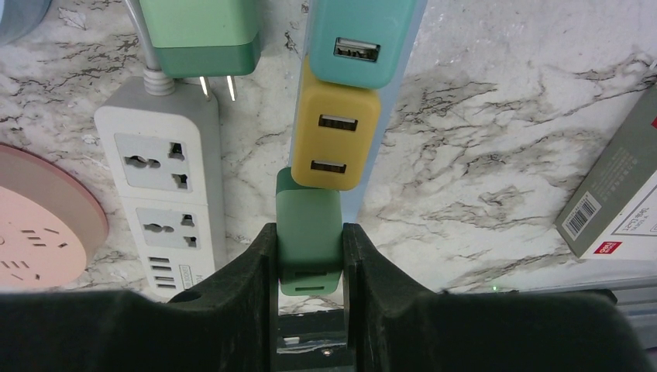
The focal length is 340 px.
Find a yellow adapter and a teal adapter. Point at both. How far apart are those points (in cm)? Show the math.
Yellow adapter: pixel (338, 112), depth ≈ 10.6 cm
Teal adapter: pixel (359, 31), depth ≈ 8.9 cm
Gap in the image plane ≈ 1.9 cm
Depth gap = 10.6 - 8.9 = 1.7 cm
Straight-line distance = sqrt(gap in the image plane^2 + depth gap^2) = sqrt(1.9^2 + 1.7^2) = 2.5 cm
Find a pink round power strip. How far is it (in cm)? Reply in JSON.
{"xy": [53, 221], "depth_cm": 19.6}
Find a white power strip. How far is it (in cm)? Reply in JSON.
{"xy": [158, 131], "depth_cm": 15.7}
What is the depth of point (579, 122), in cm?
19.3
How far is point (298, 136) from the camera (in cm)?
11.3
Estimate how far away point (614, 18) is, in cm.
15.7
